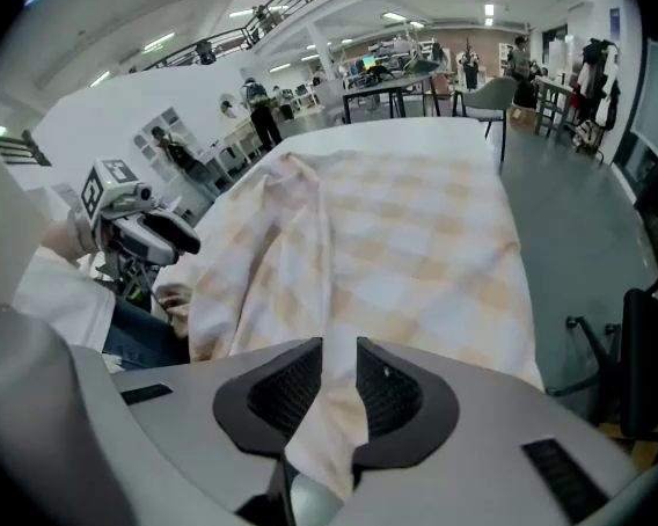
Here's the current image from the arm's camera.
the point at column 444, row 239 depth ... 17.7 cm.
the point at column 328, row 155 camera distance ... 38.9 cm.
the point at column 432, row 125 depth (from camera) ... 32.6 cm.
